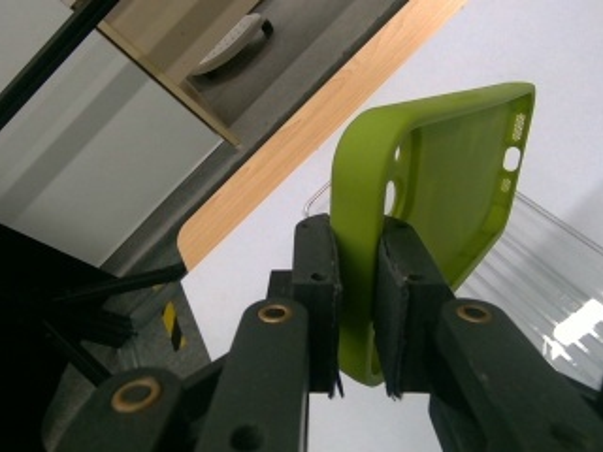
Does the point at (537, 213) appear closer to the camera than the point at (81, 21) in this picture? yes
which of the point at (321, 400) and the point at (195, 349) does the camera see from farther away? the point at (195, 349)
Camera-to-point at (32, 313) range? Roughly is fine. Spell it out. one thousand one hundred fifty-four millimetres
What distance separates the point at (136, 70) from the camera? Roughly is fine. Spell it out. one thousand two hundred twenty-four millimetres
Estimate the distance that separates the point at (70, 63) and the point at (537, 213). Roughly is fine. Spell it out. one thousand two hundred fifty-three millimetres
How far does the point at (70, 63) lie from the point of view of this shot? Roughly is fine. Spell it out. one thousand one hundred thirty-three millimetres
